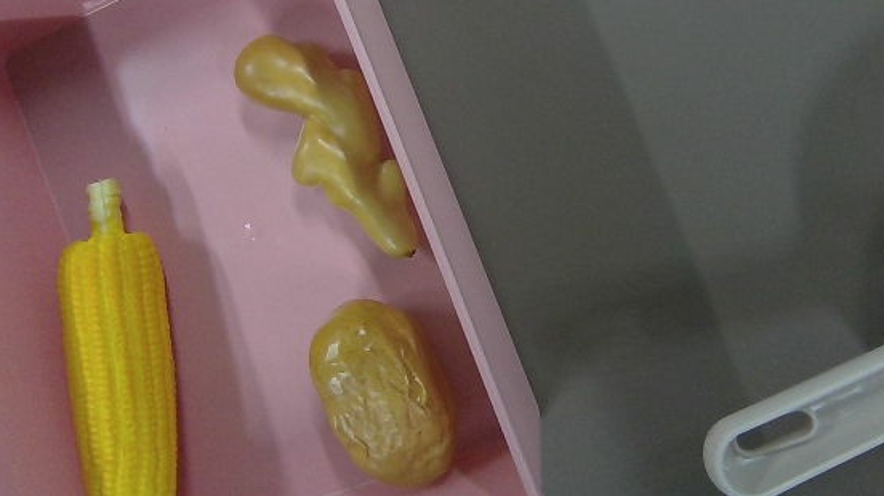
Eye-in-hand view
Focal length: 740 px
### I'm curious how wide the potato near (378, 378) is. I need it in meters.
~0.056 m

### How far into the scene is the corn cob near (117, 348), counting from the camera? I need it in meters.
~0.373 m

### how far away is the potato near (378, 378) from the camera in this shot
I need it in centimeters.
~34.3 cm

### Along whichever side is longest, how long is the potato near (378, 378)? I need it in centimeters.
~9.3 cm

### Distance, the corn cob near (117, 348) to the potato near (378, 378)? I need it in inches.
~5.4 in

